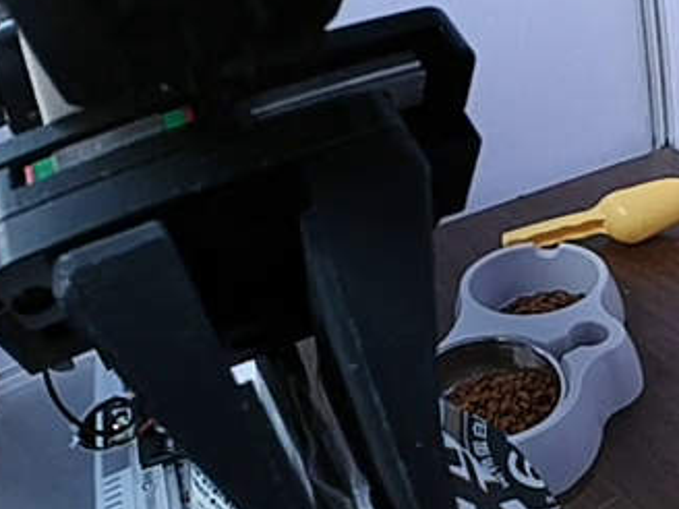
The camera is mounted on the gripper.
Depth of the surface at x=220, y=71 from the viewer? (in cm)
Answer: 12.1
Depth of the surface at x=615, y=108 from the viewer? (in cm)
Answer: 96.3
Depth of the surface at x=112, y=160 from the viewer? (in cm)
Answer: 11.2
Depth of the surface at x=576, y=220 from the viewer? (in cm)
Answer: 73.7
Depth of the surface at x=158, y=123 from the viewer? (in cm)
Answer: 11.6
